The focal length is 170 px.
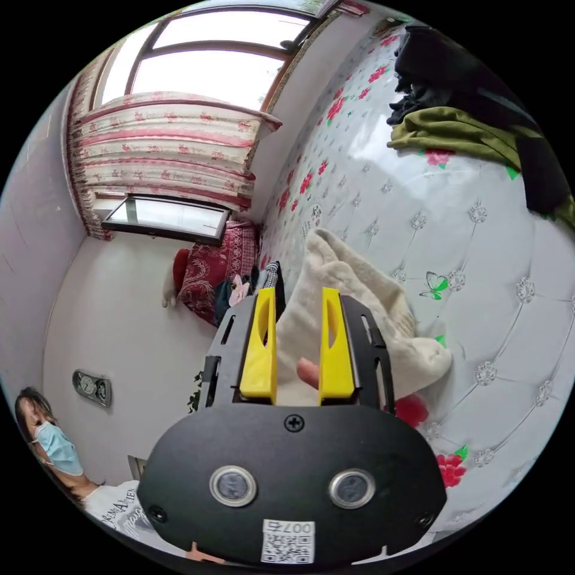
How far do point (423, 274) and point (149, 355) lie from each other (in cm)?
191.6

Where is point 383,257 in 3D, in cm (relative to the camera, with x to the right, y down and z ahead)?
(19.6, -7.4, 31.2)

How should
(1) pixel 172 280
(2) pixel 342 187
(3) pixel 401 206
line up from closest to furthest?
(3) pixel 401 206 < (2) pixel 342 187 < (1) pixel 172 280

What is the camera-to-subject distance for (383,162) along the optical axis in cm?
32.0

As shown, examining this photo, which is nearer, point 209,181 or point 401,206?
point 401,206

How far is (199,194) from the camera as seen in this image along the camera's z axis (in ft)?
4.142

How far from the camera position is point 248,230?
1.572m

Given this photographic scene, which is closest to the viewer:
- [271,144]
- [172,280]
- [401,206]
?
[401,206]

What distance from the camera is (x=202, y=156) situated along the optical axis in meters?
1.010

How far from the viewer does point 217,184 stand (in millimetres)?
1216

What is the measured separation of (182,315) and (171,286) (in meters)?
0.307

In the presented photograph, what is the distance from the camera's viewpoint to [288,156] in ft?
3.695

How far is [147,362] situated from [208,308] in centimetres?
82.2

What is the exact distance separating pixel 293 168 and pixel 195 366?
6.147 ft

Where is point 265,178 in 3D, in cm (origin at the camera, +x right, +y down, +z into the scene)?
(-21.1, -100.4, 127.7)

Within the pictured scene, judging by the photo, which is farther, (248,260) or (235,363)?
(248,260)

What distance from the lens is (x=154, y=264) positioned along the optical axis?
58.54 inches

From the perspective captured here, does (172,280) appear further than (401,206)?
Yes

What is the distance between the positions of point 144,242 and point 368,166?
2.254m

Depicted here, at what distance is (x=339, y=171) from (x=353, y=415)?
694 mm

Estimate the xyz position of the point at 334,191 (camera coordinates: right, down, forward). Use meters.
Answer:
(0.164, -0.366, 0.530)

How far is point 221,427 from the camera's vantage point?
0.042 metres

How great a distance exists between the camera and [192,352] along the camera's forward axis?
1.387 m
